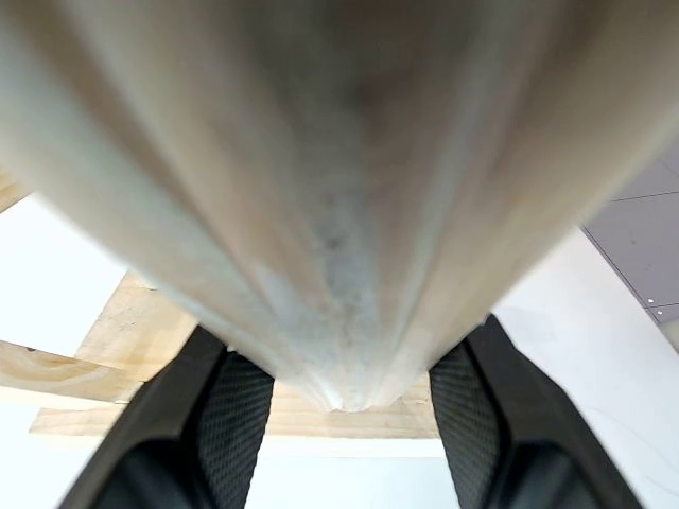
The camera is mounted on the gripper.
> Compared with the surface at column 371, row 491, is the surface at column 55, row 160 closer to the camera?
Yes.
> Compared with the surface at column 18, row 263, is the surface at column 300, row 125 closer to the camera?
Yes.
> How far is the surface at column 300, row 125 to the surface at column 55, row 160, in centimetres? Answer in a sentence.
As the crow flies, the surface at column 300, row 125 to the surface at column 55, row 160 is 3.3 centimetres.
> What's the z-distance of the surface at column 223, row 210 from the camera, in centimetres? Answer in a sentence.
The surface at column 223, row 210 lies at roughly 4.4 centimetres from the camera.
